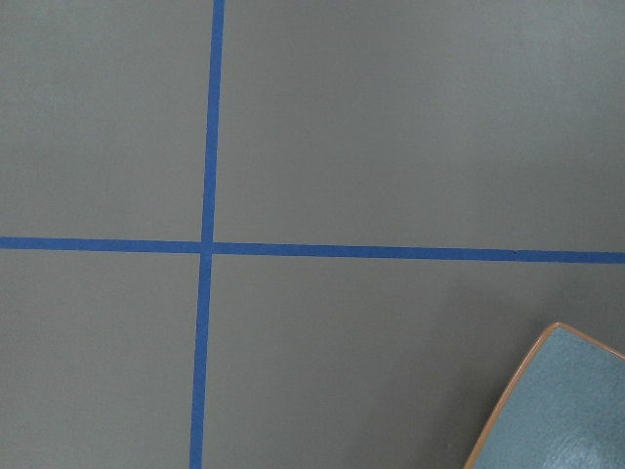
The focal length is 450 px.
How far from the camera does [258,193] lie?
15.63 inches

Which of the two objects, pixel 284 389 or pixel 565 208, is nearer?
pixel 284 389

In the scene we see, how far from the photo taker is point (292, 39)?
16.30 inches

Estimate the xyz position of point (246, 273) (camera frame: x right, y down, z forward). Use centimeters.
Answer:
(-5.7, 3.1, 38.9)

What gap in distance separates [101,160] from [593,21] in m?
0.472

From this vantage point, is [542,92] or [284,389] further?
[542,92]

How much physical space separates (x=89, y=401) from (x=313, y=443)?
18.9cm

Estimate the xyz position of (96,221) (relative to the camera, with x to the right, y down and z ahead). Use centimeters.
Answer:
(-18.6, -1.3, 38.9)

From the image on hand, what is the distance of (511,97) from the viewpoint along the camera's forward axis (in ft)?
1.361

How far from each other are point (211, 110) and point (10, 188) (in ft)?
0.607

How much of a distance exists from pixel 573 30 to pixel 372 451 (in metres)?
0.423

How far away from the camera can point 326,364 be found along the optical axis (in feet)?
1.256

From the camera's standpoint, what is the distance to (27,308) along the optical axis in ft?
1.245

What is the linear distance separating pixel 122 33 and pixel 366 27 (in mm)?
222

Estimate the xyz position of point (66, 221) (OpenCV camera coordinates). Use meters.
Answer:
(-0.211, -0.013, 0.388)

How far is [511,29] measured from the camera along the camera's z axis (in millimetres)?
422

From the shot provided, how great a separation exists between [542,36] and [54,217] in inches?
18.51

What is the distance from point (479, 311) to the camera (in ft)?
1.286

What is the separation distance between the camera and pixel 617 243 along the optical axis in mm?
403

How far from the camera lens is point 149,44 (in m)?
0.408
